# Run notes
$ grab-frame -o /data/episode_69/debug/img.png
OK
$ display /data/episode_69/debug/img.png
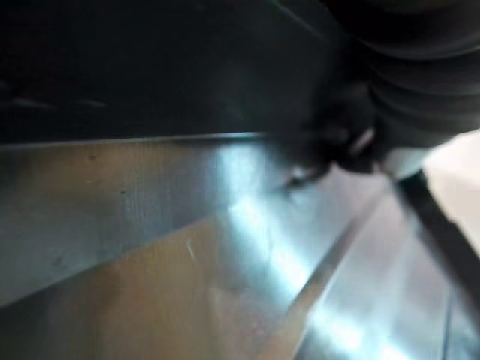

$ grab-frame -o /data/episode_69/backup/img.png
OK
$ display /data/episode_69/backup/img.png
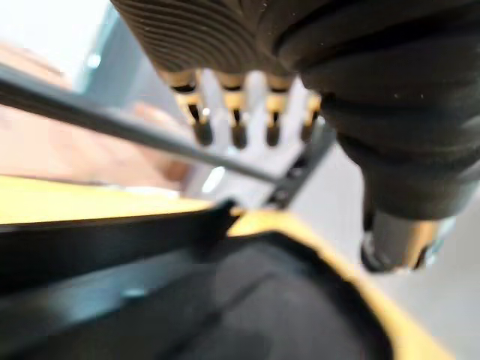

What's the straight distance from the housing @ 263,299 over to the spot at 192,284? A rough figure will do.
~2 in
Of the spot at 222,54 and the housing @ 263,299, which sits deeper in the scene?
the housing @ 263,299
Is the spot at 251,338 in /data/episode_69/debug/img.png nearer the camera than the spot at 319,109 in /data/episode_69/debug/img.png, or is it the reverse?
the spot at 251,338 in /data/episode_69/debug/img.png
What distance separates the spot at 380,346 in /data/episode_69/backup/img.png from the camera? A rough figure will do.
~7 in
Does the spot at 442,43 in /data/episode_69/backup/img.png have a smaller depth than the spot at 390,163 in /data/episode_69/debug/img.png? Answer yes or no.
yes
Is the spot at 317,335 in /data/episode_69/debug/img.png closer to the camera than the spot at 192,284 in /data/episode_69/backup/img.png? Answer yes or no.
yes
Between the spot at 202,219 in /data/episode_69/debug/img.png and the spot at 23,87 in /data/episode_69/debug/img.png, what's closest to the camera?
the spot at 23,87 in /data/episode_69/debug/img.png
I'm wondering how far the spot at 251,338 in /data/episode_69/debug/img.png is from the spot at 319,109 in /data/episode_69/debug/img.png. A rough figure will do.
~3 in
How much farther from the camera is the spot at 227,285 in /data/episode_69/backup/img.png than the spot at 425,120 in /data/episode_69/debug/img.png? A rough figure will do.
3 in
